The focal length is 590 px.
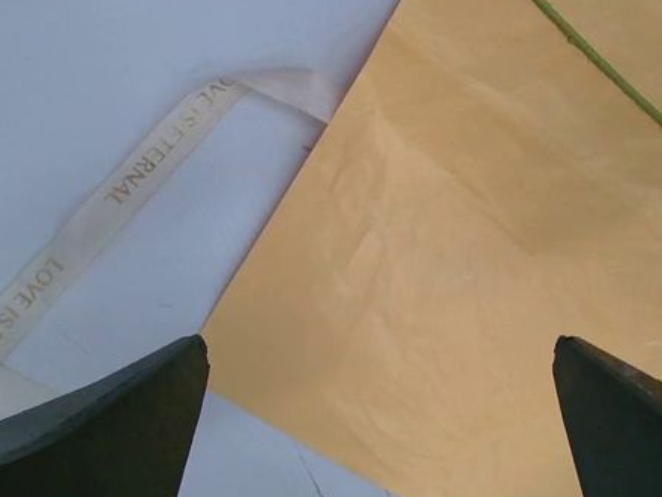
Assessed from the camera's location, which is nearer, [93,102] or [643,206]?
[93,102]

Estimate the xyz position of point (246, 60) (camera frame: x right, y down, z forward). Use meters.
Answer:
(-0.049, -0.110, 0.361)

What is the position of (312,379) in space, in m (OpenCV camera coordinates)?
(-0.011, 0.082, 0.366)

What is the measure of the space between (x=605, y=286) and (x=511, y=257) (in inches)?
2.85

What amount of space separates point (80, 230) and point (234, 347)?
112 mm

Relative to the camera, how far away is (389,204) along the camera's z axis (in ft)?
1.191

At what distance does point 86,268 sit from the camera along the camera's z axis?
0.357 metres

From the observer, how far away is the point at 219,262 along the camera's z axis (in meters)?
0.363

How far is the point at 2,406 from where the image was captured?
1.157ft

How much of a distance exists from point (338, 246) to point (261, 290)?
0.053 m

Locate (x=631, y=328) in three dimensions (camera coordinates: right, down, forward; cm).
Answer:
(20.7, 5.5, 38.6)

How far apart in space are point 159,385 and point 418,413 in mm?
278

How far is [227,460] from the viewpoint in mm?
367

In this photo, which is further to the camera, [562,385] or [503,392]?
[503,392]

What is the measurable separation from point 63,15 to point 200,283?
0.168m

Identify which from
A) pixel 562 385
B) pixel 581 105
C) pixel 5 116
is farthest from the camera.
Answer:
pixel 581 105

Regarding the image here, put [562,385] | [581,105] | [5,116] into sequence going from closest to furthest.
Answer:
[562,385], [5,116], [581,105]

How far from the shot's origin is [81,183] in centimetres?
35.6

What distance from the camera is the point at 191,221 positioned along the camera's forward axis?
0.361m

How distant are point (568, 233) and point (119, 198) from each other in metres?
0.281

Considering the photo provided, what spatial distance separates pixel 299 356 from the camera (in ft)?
1.197

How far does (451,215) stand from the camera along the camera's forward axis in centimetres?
36.8

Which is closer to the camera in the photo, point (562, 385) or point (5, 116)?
point (562, 385)
